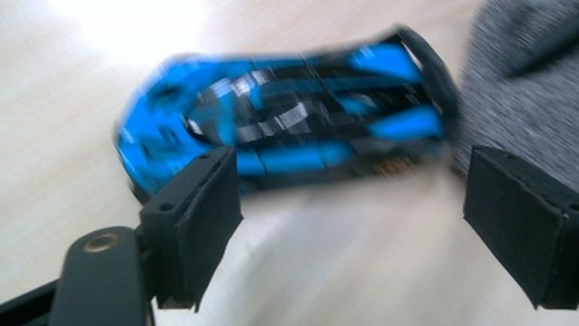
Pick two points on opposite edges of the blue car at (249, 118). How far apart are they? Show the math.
Real span: about 14.7 cm
Endpoints: (118, 136), (456, 91)
Apparent span = sqrt((456 - 118)^2 + (136 - 91)^2) = 341 px
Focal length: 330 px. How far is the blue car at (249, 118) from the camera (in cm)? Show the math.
Depth = focal length * real span / apparent span = 330 * 14.7 / 341 = 14.2 cm
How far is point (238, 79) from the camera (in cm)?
14.5
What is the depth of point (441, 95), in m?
0.15
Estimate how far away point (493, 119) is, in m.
0.16
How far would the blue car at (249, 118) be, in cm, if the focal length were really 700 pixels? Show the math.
Depth = focal length * real span / apparent span = 700 * 14.7 / 341 = 30.2 cm
